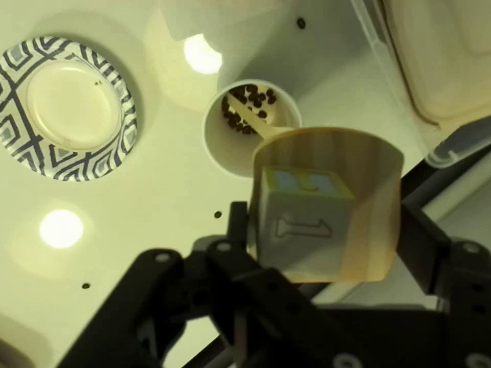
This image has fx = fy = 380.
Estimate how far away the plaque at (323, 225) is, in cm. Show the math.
Real span ≈ 6.3 cm
Endpoints: (320, 281), (330, 127)
Span in the image = sqrt((330 - 320)^2 + (281 - 127)^2) = 154 px
Depth = focal length * real span / span in the image = 380 * 6.3 / 154 = 15.5 cm
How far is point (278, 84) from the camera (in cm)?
41.9
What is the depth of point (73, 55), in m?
0.377
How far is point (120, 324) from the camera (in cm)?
8.7
